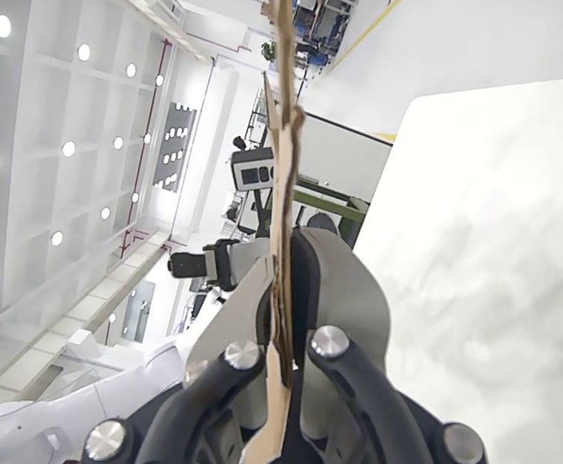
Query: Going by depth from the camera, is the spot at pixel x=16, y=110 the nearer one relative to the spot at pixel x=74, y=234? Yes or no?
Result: Yes.
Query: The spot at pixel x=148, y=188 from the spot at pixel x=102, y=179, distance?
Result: Approx. 0.8 metres.
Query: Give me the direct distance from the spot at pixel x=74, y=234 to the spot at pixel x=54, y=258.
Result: Approx. 0.5 metres.
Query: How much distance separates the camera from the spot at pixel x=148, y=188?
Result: Approx. 6.9 metres.
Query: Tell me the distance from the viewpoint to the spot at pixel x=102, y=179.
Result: Approx. 6.3 metres.
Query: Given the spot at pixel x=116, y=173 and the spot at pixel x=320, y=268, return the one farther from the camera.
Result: The spot at pixel x=116, y=173.
